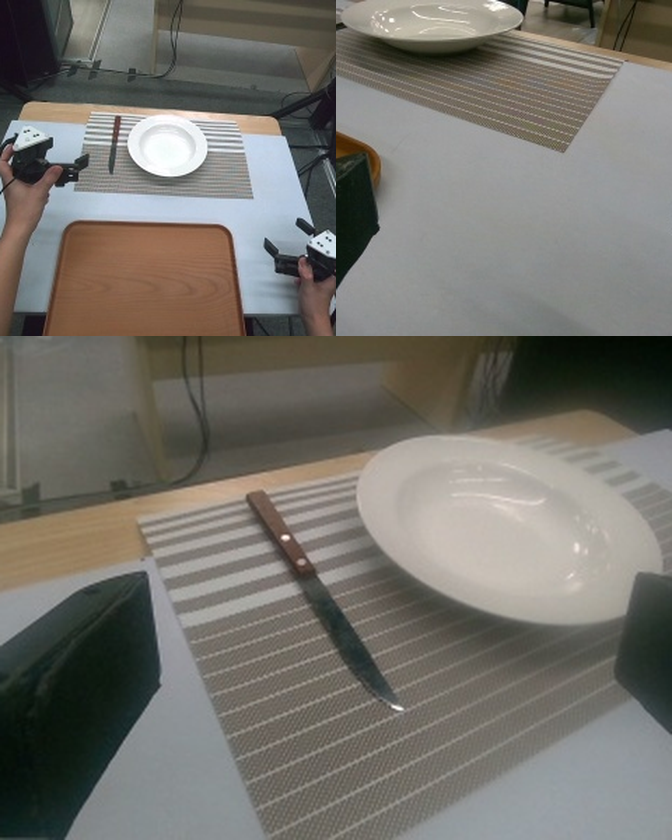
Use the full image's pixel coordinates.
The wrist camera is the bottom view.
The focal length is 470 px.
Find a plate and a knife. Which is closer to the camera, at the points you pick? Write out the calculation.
Plate: at (506, 527), depth ≈ 36.8 cm
Knife: at (327, 607), depth ≈ 29.7 cm
Comparison: 29.7 < 36.8
Closer to the camera: knife
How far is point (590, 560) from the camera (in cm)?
33.1
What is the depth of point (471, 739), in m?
0.244
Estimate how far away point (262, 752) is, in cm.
22.9
